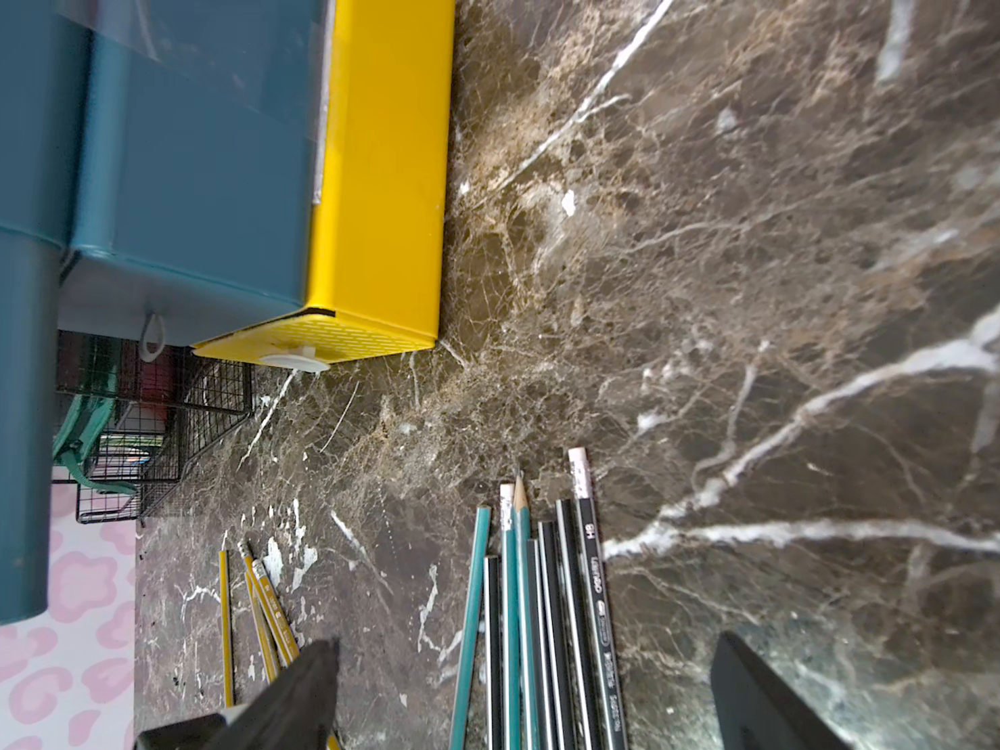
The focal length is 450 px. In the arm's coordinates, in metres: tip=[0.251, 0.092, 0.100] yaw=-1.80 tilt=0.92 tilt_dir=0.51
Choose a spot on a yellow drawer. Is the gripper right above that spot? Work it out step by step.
Yellow drawer: pixel (382, 177)
Spot straight below the gripper: (684, 595)
Offset right in the image ~ -0.116 m
Offset up in the image ~ 0.174 m
Image right, in the arm's axes = (cos(yaw), sin(yaw)) = (cos(-1.80), sin(-1.80)) = (-0.227, -0.974)
Image up, in the arm's axes = (-sin(yaw), cos(yaw)) = (0.974, -0.227)
Move = offset right * image right + offset up * image up = -0.116 * (-0.227, -0.974) + 0.174 * (0.974, -0.227) = (0.196, 0.073) m
Goal = tip + move = (0.251, 0.092) + (0.196, 0.073) = (0.447, 0.165) m
Length of the move = sqrt(0.196**2 + 0.073**2) = 0.209 m
Lined up (within 0.02 m)? 0.209 >= 0.02, so no
